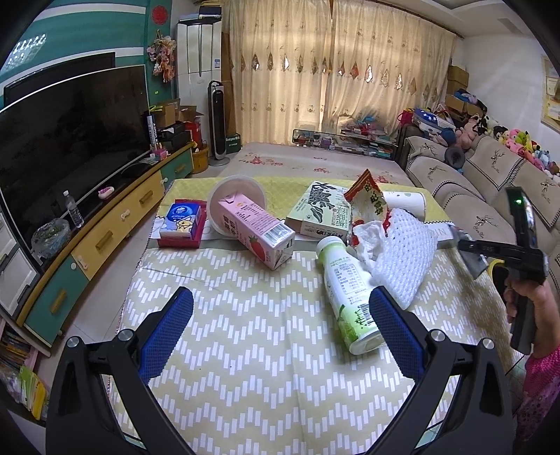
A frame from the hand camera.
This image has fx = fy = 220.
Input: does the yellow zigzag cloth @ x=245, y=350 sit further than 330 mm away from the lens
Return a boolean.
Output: false
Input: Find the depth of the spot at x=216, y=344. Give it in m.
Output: roughly 0.199 m
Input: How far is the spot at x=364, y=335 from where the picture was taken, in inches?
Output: roughly 6.4 in
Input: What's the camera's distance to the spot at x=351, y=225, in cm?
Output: roughly 32.7 cm
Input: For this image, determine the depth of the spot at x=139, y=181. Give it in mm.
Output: roughly 1281 mm
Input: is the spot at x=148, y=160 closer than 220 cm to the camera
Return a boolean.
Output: true
